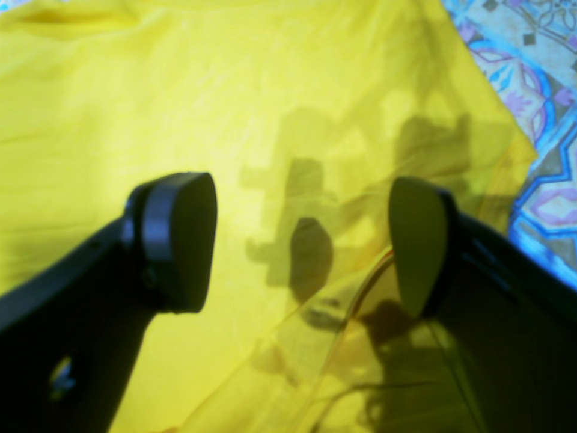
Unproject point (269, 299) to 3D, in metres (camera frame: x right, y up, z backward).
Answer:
(-0.012, -0.052, -0.209)

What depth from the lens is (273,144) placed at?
0.714 feet

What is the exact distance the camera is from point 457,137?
0.20 m

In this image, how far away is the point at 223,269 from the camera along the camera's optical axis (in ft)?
0.70

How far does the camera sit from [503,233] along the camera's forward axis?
0.19 meters

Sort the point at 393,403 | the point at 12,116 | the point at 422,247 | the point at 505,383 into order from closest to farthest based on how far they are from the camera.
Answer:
the point at 505,383 → the point at 422,247 → the point at 393,403 → the point at 12,116

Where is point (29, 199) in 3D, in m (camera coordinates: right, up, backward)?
(-0.183, 0.012, -0.237)

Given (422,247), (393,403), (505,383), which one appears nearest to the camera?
(505,383)

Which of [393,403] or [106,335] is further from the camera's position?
[393,403]

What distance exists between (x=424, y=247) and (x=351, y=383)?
14.4 cm

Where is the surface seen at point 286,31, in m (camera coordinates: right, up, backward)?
(-0.001, 0.126, -0.225)

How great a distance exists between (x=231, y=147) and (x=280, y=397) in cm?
16.1

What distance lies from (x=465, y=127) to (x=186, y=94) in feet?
0.61

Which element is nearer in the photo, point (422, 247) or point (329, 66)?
point (422, 247)

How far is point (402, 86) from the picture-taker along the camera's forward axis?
0.690 ft

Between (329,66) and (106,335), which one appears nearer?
(106,335)

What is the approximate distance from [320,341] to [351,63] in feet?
0.59

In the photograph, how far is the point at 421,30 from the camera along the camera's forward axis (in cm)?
21.2

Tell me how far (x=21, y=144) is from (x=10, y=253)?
79 millimetres

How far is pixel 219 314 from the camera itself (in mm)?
212

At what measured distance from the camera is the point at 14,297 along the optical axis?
0.06 metres

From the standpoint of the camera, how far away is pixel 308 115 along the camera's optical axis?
217 millimetres

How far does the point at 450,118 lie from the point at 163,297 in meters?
0.20
